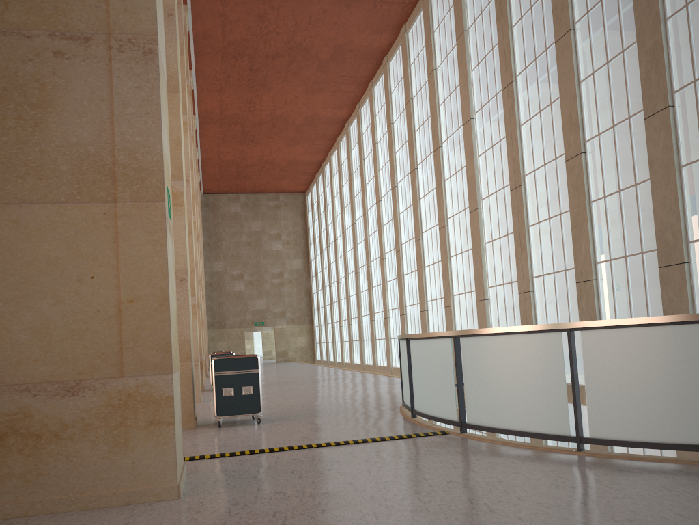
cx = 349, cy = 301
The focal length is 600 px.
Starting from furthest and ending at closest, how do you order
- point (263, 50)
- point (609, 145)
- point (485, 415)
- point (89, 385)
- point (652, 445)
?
1. point (263, 50)
2. point (609, 145)
3. point (485, 415)
4. point (652, 445)
5. point (89, 385)

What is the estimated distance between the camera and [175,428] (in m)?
7.17

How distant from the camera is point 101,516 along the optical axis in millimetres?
6490

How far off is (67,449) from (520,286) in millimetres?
16189

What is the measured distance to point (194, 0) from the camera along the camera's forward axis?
88.8 feet

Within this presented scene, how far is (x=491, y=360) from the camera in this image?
31.2 feet

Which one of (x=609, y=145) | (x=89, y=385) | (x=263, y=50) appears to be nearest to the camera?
(x=89, y=385)

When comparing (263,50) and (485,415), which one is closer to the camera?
(485,415)

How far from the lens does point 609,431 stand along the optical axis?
7.90 metres

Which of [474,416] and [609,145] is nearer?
[474,416]

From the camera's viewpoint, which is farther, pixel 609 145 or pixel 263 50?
pixel 263 50

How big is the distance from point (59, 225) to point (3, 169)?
2.90ft

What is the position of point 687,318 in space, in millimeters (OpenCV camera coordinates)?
(4060, 201, 7250)

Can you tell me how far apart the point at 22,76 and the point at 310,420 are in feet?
29.1

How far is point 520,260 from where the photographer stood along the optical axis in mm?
20103

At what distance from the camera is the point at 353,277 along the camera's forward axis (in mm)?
44273

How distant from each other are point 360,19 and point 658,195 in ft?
67.2

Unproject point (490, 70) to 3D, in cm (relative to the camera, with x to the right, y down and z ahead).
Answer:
(510, -836, 2186)

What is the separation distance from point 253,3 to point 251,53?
481cm

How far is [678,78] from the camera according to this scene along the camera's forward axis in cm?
1330

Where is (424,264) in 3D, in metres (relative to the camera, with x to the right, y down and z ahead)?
(3.67, -1.84, 29.36)

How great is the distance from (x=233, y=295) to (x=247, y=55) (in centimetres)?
3137

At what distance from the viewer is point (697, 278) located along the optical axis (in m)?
13.0
